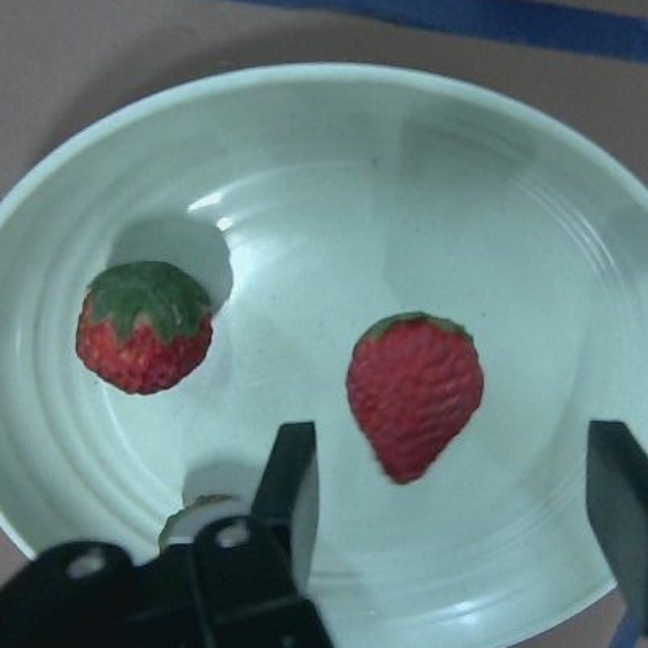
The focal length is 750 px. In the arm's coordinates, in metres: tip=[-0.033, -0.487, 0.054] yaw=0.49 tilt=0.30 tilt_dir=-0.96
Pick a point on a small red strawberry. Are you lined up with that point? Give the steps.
Small red strawberry: pixel (413, 371)
Going straight down, the gripper lands at: (442, 367)
Offset right in the image ≈ -0.008 m
Offset up in the image ≈ 0.000 m
Image right, in the arm's axes = (cos(yaw), sin(yaw)) = (cos(0.49), sin(0.49)) = (0.882, 0.471)
Image up, in the arm's axes = (-sin(yaw), cos(yaw)) = (-0.471, 0.882)
Move = offset right · image right + offset up · image up = -0.008 · (0.882, 0.471) + 0.000 · (-0.471, 0.882) = (-0.007, -0.004) m
New position = tip + move = (-0.033, -0.487) + (-0.007, -0.004) = (-0.040, -0.491) m
Distance to move = √((-0.007)² + (-0.004)²) = 0.008 m
Lined up (within 0.02 m)? 0.008 < 0.02, so yes
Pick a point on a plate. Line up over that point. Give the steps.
Plate: pixel (334, 197)
Going straight down, the gripper lands at: (442, 367)
Offset right in the image ≈ -0.026 m
Offset up in the image ≈ 0.041 m
Image right, in the arm's axes = (cos(yaw), sin(yaw)) = (cos(0.49), sin(0.49)) = (0.882, 0.471)
Image up, in the arm's axes = (-sin(yaw), cos(yaw)) = (-0.471, 0.882)
Move = offset right · image right + offset up · image up = -0.026 · (0.882, 0.471) + 0.041 · (-0.471, 0.882) = (-0.042, 0.024) m
New position = tip + move = (-0.033, -0.487) + (-0.042, 0.024) = (-0.075, -0.463) m
Distance to move = √((-0.042)² + 0.024²) = 0.048 m
Lined up before moving (within 0.02 m)? 0.048 ≥ 0.02, so no
